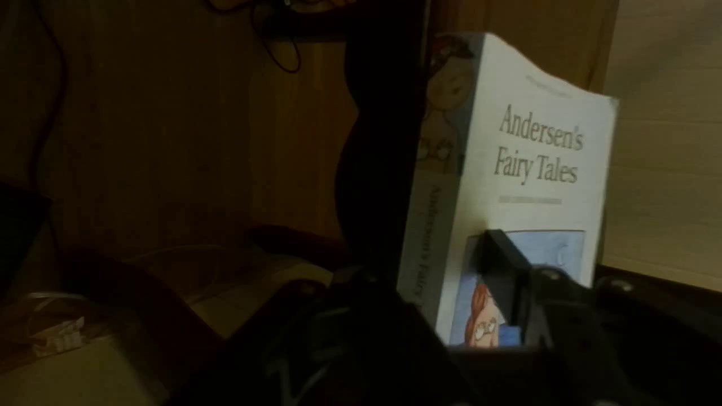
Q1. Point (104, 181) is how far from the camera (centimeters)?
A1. 55.5 centimeters, roughly.

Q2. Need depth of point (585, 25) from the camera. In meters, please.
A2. 0.332 meters or so.

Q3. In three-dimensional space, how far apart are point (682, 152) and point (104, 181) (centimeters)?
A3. They're about 87.1 centimeters apart.

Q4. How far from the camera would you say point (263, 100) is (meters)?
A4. That's 0.730 meters.

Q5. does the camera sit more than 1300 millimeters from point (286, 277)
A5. No

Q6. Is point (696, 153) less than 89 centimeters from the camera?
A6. Yes

